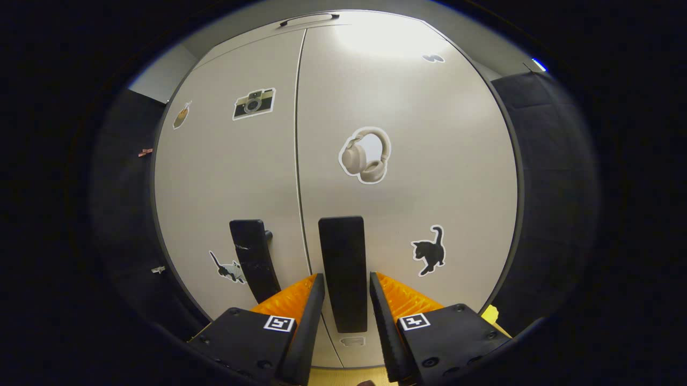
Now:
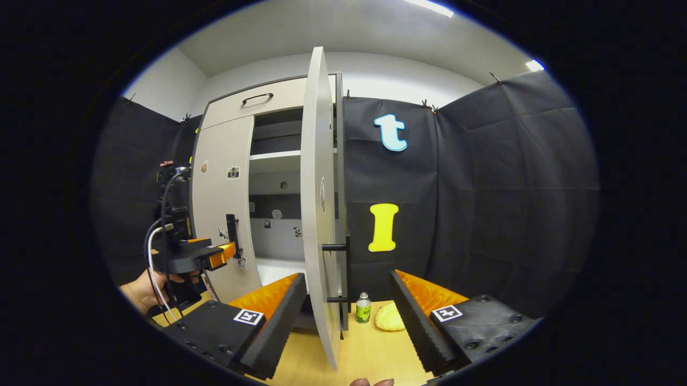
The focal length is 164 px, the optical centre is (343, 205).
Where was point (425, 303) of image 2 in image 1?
on the gripper
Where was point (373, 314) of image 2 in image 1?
hidden
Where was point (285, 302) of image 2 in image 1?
on the gripper
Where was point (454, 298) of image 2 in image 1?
on the gripper
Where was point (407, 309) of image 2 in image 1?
on the gripper
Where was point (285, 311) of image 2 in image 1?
on the gripper
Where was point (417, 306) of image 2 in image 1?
on the gripper
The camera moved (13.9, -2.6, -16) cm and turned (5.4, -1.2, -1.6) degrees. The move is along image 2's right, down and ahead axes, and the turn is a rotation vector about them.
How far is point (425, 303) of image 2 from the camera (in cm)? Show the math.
In image 1: it moves with the camera, so can't triangulate
Depth ≈ 7.4 cm
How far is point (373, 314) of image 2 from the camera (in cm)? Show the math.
In image 1: hidden, so can't triangulate
Depth ≈ 62.2 cm
